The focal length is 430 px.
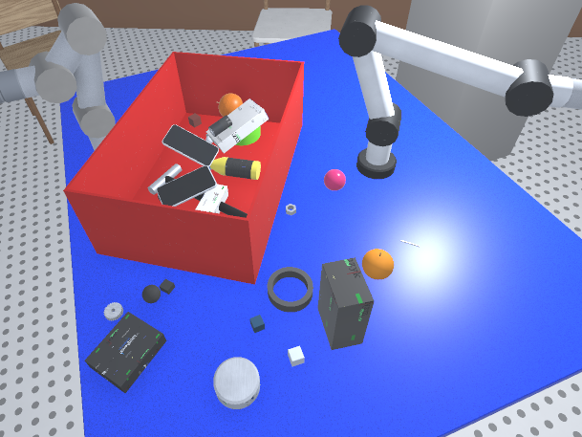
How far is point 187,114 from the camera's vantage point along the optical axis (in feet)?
4.55

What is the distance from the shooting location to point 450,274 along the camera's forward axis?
3.246 feet

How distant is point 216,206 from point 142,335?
362 mm

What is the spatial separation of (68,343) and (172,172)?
0.95 meters

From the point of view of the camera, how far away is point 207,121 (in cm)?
135.7

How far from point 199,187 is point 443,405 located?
0.71 metres

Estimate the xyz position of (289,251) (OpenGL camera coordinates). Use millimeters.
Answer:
(-6, -77, -1026)

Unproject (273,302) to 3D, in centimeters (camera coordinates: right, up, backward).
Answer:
(-3.8, -17.8, -92.0)

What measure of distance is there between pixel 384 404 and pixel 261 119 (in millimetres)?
769

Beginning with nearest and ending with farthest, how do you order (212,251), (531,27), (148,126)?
(212,251) → (148,126) → (531,27)

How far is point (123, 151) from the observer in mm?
1043

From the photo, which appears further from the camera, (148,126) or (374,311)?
(148,126)

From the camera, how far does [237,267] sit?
926mm

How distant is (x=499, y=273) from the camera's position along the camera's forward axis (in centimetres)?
99.5

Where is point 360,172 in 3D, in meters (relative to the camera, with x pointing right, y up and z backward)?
(0.191, 0.128, -1.196)

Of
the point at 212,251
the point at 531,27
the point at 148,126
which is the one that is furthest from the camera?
the point at 531,27

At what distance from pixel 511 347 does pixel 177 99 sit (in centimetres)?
108.7

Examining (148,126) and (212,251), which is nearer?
(212,251)

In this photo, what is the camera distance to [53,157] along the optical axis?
2.36 meters

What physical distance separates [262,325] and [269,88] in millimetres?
718

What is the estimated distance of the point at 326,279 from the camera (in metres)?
0.79

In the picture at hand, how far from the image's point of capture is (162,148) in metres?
1.26

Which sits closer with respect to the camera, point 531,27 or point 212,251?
point 212,251
